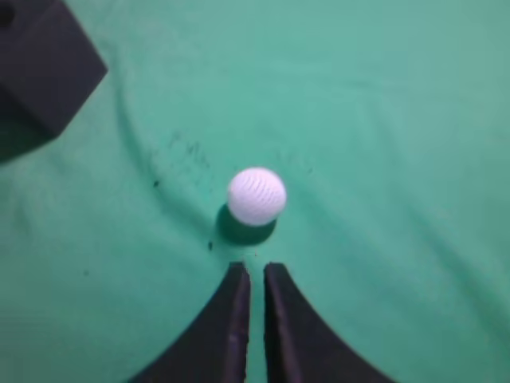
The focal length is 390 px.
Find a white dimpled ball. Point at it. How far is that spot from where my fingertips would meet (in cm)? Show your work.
Where the fingertips would meet: at (253, 259), depth: about 12.1 cm
White dimpled ball: at (257, 195), depth: about 24.5 cm
Ahead = object depth - fingertip depth = 24.5 - 12.1 = 12.4 cm
Right of the fingertips: about 0.2 cm
Down from the fingertips: about -1.4 cm
Straight-line distance = sqrt(ahead^2 + right^2 + down^2) = sqrt(12.4^2 + 0.2^2 + (-1.4)^2) = 12.5 cm
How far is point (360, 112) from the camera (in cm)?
31.1
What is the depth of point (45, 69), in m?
0.288
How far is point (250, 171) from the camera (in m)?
0.257
